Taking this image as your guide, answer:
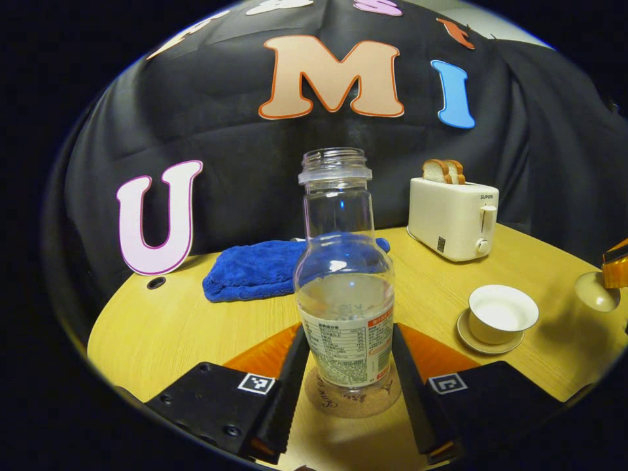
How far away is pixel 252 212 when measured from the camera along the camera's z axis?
0.469 meters

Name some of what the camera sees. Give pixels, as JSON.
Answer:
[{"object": "water bottle", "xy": [344, 274]}, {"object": "cork coaster", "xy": [352, 398]}]

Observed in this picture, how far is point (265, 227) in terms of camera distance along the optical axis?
49.0 cm

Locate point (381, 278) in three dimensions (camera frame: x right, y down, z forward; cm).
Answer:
(3.2, 2.4, 9.5)

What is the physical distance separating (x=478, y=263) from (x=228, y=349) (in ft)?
1.442

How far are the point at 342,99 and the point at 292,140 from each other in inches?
6.15

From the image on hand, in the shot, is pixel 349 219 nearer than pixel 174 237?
Yes

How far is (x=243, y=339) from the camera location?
0.217 metres

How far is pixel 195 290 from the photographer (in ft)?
1.070

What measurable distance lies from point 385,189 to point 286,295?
1.252ft

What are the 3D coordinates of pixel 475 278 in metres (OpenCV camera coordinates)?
(0.265, 0.082, 0.264)

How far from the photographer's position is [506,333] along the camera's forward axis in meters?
0.106

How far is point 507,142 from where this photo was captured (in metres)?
0.393

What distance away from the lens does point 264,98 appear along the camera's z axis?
36.0cm

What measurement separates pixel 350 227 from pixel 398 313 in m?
0.200

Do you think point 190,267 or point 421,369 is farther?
point 190,267

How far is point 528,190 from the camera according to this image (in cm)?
41.2

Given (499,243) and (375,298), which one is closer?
(375,298)
